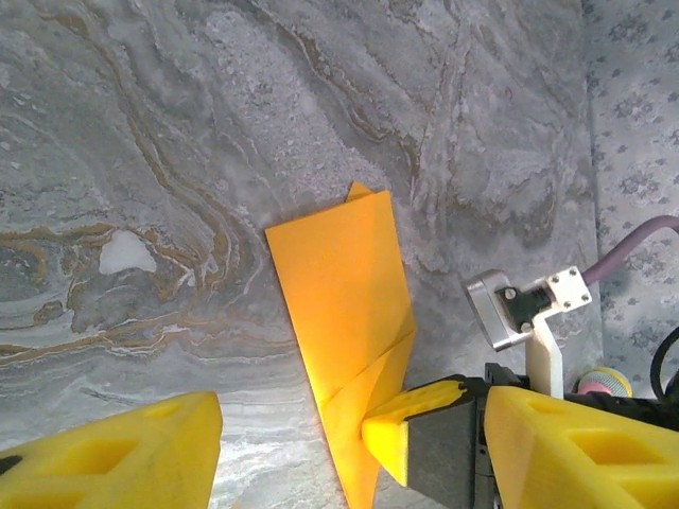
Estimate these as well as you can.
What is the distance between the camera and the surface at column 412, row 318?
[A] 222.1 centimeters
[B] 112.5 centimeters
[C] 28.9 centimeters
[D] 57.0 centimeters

[C] 28.9 centimeters

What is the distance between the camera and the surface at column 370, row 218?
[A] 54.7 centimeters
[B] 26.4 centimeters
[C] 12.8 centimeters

[B] 26.4 centimeters

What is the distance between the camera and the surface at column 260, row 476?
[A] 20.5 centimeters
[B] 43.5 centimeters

[A] 20.5 centimeters

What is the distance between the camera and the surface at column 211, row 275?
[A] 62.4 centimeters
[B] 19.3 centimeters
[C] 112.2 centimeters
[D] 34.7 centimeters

[B] 19.3 centimeters

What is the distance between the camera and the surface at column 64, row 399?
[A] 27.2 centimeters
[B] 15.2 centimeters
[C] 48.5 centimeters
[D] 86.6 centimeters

[B] 15.2 centimeters

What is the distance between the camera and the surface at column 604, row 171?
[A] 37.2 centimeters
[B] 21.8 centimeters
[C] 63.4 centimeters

[C] 63.4 centimeters

